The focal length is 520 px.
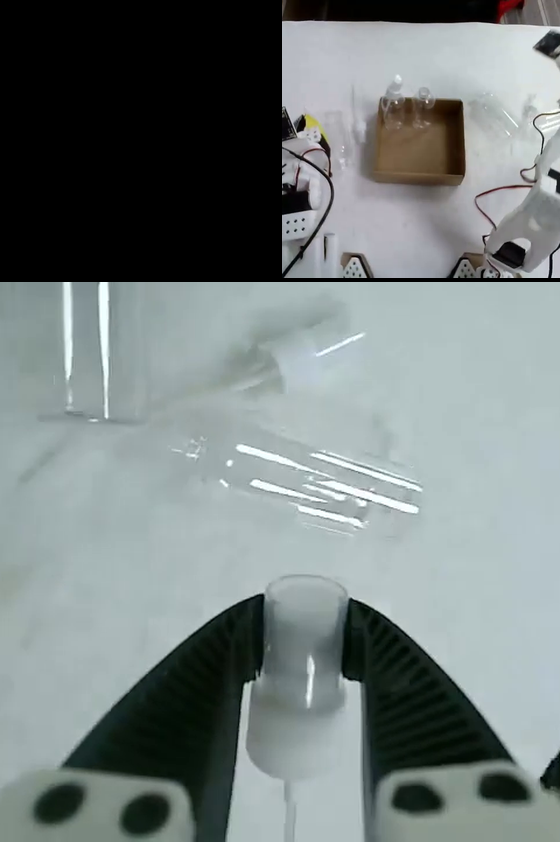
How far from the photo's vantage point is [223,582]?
0.249 m

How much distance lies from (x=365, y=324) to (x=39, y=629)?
0.196 metres

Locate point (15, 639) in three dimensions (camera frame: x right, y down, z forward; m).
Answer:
(-0.115, 0.034, 0.243)

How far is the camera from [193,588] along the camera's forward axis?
0.248m

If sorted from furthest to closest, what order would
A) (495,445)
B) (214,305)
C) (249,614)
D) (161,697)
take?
(495,445) > (214,305) > (249,614) > (161,697)

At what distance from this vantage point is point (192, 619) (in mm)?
254

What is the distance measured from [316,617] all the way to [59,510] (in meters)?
0.146

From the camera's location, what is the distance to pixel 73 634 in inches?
9.74

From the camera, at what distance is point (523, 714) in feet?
1.068

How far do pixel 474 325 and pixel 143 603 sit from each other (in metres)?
0.201

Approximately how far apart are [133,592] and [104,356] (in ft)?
0.326

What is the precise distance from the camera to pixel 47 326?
204 millimetres

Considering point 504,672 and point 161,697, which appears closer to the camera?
point 161,697

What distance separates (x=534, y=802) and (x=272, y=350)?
0.651 feet

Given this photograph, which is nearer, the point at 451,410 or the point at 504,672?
the point at 451,410

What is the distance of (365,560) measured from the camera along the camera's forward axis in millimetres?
263

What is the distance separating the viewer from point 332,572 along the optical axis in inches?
10.24

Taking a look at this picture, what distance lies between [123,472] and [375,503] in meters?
0.115

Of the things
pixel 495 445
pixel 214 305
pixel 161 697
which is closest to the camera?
pixel 161 697

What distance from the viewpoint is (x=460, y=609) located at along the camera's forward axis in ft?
0.944

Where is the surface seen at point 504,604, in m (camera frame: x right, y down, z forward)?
(0.130, 0.025, 0.295)

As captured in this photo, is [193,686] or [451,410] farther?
[451,410]

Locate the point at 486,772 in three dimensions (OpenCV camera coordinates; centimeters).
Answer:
(3.2, 3.2, 7.8)
